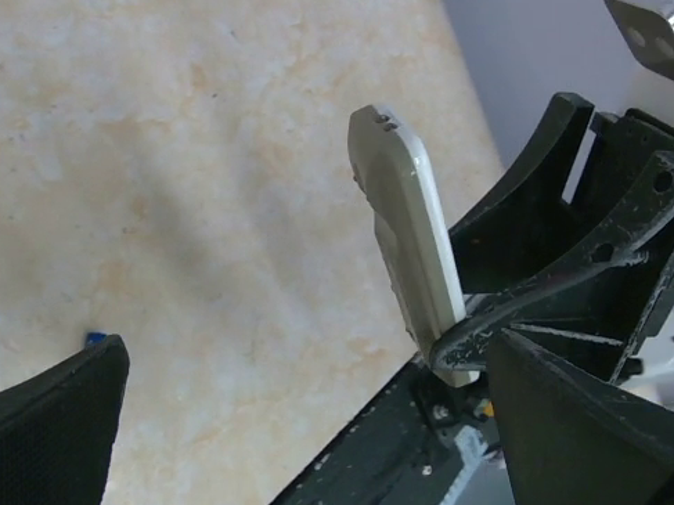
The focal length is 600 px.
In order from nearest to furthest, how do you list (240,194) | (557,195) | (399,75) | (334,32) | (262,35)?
(557,195) → (240,194) → (262,35) → (334,32) → (399,75)

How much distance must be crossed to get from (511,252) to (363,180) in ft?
0.35

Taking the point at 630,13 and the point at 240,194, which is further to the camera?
the point at 240,194

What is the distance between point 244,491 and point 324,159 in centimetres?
26.6

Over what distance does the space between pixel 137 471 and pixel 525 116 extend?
2.120 ft

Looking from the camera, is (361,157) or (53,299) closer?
(361,157)

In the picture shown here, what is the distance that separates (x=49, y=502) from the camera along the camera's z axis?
9.8 cm

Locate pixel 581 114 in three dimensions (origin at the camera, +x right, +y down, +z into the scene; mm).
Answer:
(109, -62, 273)

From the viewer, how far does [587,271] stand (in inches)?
9.19

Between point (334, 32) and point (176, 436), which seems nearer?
point (176, 436)

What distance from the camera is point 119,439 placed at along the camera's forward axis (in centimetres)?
31.8

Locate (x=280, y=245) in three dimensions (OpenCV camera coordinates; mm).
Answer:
(-42, -5, 441)

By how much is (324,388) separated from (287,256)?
102mm

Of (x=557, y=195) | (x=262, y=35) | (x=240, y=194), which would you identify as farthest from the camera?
(x=262, y=35)

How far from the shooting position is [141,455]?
0.33m

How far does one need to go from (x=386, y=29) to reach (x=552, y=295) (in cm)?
44.9

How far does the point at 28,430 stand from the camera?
0.09 m

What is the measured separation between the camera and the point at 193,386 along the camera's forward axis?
1.179 ft

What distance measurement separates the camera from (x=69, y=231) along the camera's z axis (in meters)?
0.32

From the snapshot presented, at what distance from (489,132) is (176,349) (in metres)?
0.53

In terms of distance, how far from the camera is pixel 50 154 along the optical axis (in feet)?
1.05

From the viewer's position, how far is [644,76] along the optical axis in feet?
0.84

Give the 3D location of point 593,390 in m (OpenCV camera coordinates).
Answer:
(0.045, 0.024, 0.106)
